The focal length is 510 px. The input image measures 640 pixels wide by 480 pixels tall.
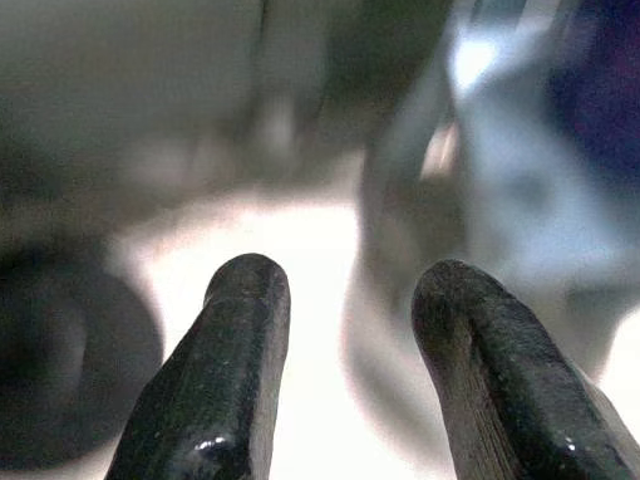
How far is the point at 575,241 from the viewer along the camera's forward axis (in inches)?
17.43

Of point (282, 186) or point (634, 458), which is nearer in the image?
point (634, 458)

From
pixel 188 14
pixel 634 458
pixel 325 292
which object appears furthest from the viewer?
pixel 325 292

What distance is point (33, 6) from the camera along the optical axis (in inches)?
14.63

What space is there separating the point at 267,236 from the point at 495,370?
0.720 meters

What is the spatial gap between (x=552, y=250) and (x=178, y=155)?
1.914ft

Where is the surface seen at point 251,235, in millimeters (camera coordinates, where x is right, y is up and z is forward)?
(-104, 6, 778)

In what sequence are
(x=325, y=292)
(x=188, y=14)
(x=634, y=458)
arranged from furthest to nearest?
(x=325, y=292), (x=188, y=14), (x=634, y=458)

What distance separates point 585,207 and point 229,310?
17.97 inches

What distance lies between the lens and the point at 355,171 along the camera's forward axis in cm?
82.1

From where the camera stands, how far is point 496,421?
0.205 feet

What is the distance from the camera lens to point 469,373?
7.2cm

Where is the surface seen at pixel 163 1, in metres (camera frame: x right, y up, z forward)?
(-0.129, 0.196, 0.418)

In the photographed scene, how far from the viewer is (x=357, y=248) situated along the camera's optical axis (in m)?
0.781

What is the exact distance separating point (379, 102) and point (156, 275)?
43.3cm

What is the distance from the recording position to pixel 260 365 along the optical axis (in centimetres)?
6.5

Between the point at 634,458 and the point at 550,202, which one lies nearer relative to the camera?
the point at 634,458

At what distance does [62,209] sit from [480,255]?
0.636 metres

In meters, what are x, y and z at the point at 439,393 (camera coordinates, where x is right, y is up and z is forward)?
(0.021, -0.027, 0.090)

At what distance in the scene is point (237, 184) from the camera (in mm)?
802

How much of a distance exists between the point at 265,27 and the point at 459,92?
200 mm

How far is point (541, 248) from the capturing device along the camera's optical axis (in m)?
0.439

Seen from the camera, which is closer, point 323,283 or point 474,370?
point 474,370
